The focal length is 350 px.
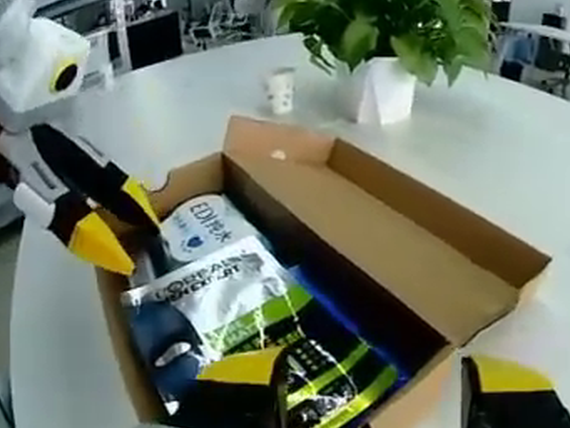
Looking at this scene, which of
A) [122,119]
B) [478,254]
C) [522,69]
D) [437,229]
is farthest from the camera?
[522,69]

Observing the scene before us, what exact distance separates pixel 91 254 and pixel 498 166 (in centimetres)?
50.6

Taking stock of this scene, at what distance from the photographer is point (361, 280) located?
0.689 feet

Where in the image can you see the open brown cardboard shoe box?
(375, 261)

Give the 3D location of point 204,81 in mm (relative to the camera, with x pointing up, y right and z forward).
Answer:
(380, -252, 974)

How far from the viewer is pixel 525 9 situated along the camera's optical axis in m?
3.652

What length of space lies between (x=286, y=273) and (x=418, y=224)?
0.540 ft

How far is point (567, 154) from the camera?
0.449 meters

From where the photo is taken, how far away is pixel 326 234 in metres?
0.246

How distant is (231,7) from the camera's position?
505.2 centimetres

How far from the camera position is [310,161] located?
434mm

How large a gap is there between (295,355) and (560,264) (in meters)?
0.288

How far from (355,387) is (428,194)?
0.726 feet

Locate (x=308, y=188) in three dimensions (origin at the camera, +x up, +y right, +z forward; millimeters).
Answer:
(25, 23, 340)

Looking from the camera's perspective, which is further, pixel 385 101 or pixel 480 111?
pixel 480 111

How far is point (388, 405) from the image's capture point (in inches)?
5.21

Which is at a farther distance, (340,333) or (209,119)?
(209,119)

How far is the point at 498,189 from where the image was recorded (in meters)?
0.396
